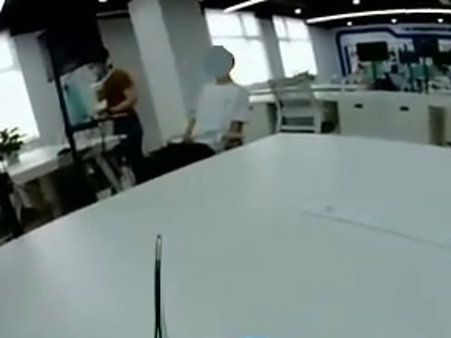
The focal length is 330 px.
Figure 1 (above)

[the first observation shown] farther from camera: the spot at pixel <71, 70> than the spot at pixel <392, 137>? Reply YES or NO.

NO

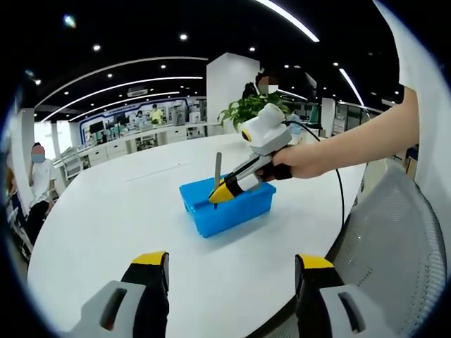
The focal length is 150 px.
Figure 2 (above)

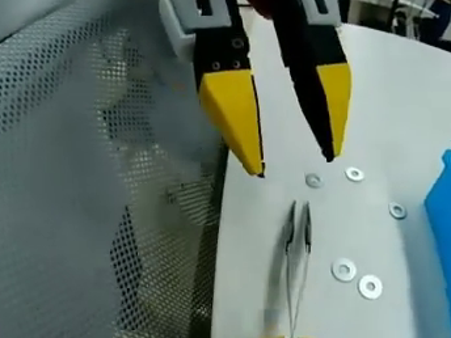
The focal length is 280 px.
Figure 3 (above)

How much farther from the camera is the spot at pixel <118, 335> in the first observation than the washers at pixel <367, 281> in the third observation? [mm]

122

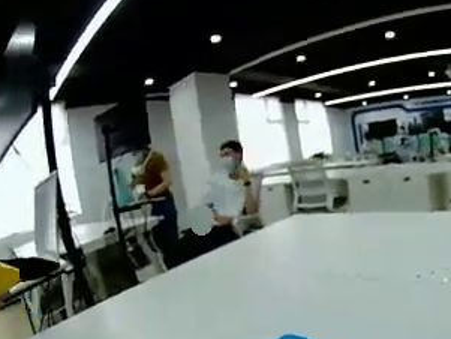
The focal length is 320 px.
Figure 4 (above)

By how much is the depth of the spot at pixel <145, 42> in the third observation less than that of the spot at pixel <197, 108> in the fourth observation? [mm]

4255

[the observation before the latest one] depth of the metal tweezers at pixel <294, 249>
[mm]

166

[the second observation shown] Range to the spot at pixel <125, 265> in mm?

163

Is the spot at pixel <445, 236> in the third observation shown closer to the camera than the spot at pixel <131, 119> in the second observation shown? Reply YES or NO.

YES

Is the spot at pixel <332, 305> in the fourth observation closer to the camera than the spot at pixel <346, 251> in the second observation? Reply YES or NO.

NO

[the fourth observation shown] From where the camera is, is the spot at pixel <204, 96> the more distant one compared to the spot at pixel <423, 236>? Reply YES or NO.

YES

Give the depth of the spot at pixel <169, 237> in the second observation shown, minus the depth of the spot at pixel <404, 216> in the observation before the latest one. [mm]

57

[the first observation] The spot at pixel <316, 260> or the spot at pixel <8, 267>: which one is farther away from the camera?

spot at pixel <8, 267>

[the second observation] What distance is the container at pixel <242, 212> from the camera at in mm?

259

